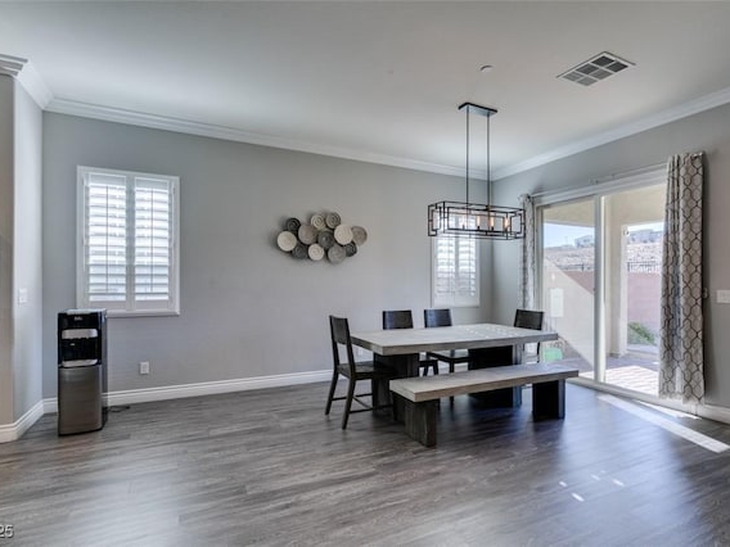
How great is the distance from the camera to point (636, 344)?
439 centimetres

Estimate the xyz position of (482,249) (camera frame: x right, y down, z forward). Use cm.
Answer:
(183, -37, 611)

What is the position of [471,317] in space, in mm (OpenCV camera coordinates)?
(1618, 679, 5977)

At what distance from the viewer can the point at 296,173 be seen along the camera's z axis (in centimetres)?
472

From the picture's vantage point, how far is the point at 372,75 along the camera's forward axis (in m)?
3.19

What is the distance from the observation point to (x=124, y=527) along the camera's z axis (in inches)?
77.3

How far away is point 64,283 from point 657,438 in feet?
17.7

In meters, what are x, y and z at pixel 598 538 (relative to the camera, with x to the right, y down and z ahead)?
(1.15, 1.31, 1.95)

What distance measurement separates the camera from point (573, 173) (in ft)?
16.2

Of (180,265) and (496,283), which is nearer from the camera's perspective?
(180,265)

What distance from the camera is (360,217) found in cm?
512

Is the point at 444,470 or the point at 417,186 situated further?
the point at 417,186

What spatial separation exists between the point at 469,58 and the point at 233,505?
342 cm

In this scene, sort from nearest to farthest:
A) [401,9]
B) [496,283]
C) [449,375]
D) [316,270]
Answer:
[401,9]
[449,375]
[316,270]
[496,283]

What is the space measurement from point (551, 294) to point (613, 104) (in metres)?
2.47

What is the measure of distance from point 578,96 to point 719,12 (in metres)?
1.17

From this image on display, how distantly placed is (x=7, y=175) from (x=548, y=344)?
6159 mm

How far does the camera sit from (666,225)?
3887 millimetres

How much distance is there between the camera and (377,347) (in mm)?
3183

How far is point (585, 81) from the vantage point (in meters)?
3.34

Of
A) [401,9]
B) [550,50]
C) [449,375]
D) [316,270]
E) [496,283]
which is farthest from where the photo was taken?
[496,283]

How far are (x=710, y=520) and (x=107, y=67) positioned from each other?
16.4 feet

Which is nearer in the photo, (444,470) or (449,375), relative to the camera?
(444,470)
